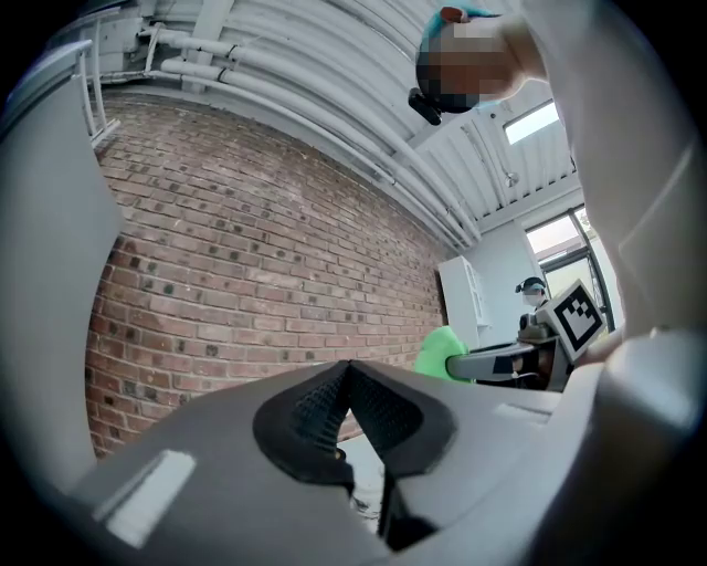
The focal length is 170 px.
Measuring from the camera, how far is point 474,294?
4.577 feet

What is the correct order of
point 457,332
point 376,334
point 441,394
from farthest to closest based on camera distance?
point 457,332 → point 376,334 → point 441,394

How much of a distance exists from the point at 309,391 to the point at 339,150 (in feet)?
5.39

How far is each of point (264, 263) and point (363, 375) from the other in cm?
66.9

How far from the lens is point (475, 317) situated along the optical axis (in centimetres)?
125.0

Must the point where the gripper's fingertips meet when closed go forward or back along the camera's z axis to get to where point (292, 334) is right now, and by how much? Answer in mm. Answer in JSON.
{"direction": "forward", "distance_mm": 515}

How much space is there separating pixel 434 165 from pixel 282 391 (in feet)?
7.64

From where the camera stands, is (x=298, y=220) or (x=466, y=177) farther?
(x=466, y=177)

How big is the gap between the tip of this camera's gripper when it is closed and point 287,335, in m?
0.59

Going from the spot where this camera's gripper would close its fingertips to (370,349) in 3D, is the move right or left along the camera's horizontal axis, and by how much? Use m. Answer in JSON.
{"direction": "right", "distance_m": 0.094}

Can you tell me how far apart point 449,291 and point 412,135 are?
5.324 feet

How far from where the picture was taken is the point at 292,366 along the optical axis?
0.58m

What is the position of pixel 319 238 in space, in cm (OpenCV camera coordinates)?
(-16.8, -22.1, 86.4)

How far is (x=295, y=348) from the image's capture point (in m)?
0.61

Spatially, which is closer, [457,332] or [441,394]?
[441,394]

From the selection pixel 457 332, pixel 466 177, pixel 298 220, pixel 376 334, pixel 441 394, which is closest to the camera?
pixel 441 394

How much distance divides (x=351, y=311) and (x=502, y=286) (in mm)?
2672

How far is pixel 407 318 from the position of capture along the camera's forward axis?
1131 millimetres

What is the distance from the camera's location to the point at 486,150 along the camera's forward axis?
4.455 ft

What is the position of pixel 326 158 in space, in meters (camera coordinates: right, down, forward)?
(-0.200, -0.973, 1.159)

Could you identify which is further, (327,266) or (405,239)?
(405,239)

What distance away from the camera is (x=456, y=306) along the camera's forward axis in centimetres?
140.6

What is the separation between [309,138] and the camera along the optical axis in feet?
3.50

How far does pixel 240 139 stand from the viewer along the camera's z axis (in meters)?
0.71

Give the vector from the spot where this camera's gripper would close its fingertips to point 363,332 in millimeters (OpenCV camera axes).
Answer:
(59, 224, 746)

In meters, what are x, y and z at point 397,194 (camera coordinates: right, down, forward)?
(0.492, -0.925, 1.647)

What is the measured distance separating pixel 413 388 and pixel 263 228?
79.3 centimetres
